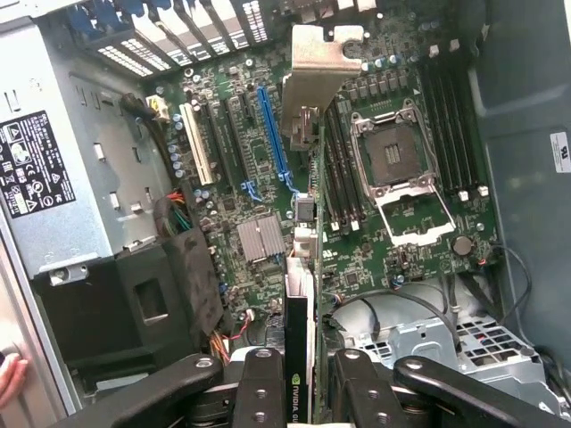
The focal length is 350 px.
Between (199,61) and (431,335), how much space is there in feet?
1.149

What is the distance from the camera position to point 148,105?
0.350 meters

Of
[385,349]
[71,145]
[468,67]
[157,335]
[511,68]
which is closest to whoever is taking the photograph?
[71,145]

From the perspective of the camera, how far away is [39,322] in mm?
253

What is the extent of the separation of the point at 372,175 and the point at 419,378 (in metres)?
0.299

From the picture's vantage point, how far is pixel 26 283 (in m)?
0.253

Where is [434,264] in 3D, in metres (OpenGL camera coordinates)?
(0.165, -0.051, -0.384)

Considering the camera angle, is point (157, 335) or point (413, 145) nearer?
point (157, 335)

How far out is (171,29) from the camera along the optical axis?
282mm

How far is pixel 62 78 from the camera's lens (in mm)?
244

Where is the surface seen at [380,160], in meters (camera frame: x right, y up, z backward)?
(0.101, 0.060, -0.369)

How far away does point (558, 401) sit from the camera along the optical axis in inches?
10.10

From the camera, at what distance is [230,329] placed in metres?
0.388

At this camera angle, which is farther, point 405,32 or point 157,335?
point 405,32

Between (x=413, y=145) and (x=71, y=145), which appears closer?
(x=71, y=145)

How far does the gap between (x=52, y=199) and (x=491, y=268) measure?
0.427 meters

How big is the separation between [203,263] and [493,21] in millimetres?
338

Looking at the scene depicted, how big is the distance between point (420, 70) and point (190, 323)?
1.078 feet

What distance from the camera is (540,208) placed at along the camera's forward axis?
0.296 meters

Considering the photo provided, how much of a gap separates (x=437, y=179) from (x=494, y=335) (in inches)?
6.76

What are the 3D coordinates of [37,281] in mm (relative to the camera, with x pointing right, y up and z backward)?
(-180, -46, -253)

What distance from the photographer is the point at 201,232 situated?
36.6 centimetres

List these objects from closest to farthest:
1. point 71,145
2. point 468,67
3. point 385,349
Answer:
point 71,145 → point 468,67 → point 385,349
